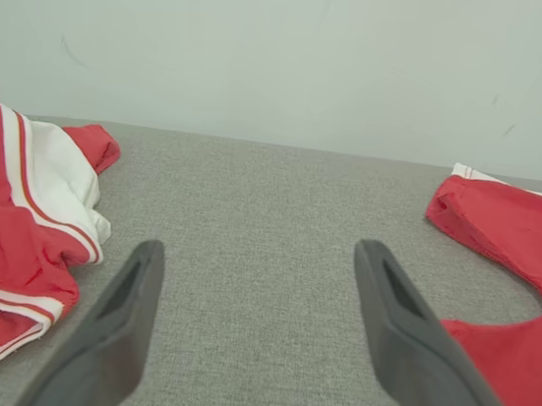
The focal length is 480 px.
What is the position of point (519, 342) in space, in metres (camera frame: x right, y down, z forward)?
(0.130, 0.073, 0.257)

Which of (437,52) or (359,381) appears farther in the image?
(437,52)

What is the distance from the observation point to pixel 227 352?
232mm

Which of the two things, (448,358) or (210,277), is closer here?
(448,358)

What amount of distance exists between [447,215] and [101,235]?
23.4 cm

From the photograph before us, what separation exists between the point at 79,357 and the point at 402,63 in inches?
22.78

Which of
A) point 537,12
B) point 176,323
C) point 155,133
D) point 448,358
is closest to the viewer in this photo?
point 448,358

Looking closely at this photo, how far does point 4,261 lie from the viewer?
0.239 meters

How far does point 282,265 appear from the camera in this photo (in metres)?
0.288

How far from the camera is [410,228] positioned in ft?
1.125

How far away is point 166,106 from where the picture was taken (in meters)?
0.617

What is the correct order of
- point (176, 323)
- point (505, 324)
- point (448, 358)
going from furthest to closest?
point (505, 324) → point (176, 323) → point (448, 358)

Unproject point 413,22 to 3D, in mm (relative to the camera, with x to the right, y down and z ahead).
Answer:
(163, -209, 565)

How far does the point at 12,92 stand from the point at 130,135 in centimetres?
28.6

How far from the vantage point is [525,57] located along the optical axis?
58.3 centimetres

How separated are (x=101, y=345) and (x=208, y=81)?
553 mm

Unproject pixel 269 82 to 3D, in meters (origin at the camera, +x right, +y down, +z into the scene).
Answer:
(-0.003, -0.149, 0.600)

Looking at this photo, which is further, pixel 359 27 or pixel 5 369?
pixel 359 27

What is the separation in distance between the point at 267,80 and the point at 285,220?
315 mm

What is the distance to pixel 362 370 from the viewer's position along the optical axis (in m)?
0.234

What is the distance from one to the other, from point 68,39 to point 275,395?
52.0 centimetres

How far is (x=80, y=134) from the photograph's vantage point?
0.373 m

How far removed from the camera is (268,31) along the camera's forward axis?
0.571 meters
